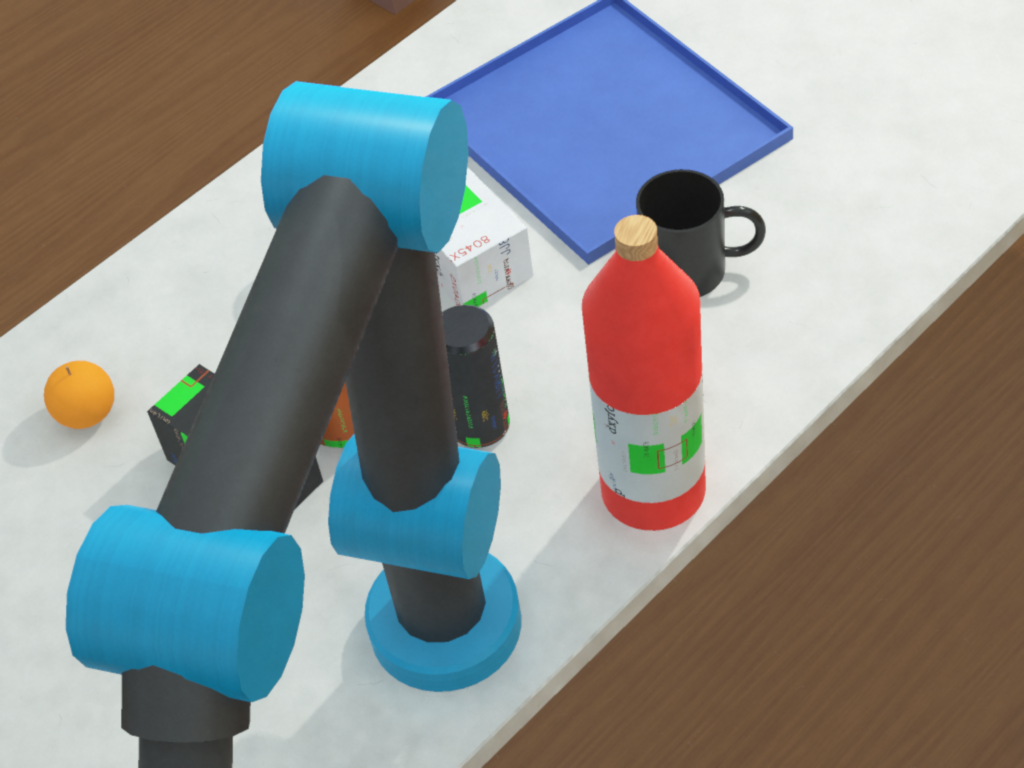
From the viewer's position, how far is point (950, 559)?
2.529 meters

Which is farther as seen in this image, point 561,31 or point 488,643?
point 561,31

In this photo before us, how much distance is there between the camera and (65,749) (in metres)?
1.431

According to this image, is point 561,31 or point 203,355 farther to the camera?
point 561,31

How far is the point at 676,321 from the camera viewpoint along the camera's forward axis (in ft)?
4.347

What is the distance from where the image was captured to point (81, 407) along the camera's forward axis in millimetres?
1597

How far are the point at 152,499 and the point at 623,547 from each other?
0.411 meters

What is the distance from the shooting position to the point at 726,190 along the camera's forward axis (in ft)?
5.716

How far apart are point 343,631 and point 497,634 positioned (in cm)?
13.7

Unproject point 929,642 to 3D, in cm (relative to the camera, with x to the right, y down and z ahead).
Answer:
(56.0, 34.6, 245.1)

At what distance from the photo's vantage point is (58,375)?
1605mm

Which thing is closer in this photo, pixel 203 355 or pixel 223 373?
pixel 223 373

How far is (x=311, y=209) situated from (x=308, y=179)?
0.023 meters

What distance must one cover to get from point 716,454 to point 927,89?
1.616 ft

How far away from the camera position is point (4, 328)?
9.797 feet

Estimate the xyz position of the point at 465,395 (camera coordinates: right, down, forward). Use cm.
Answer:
(-3.9, 1.0, 151.7)

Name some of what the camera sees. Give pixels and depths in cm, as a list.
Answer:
- tray [605, 120]: 181.5 cm
- bottle [646, 382]: 135.5 cm

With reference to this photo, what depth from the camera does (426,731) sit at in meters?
1.409
